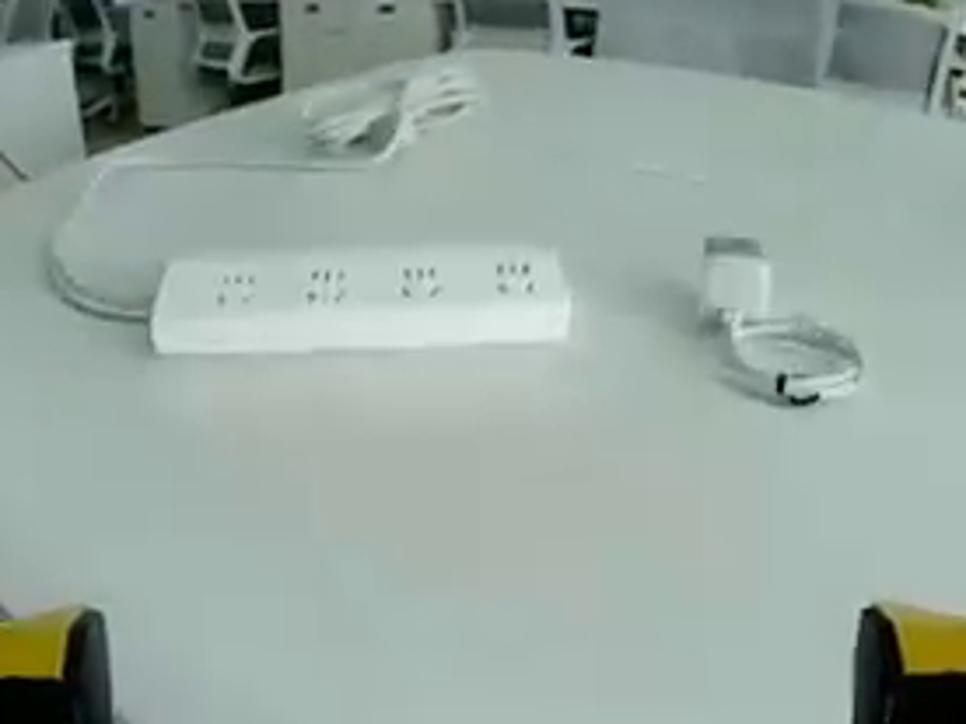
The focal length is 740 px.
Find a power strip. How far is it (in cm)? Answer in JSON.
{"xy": [358, 295], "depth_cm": 34.8}
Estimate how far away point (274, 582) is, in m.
0.22
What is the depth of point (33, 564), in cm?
21.5
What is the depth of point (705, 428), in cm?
29.4
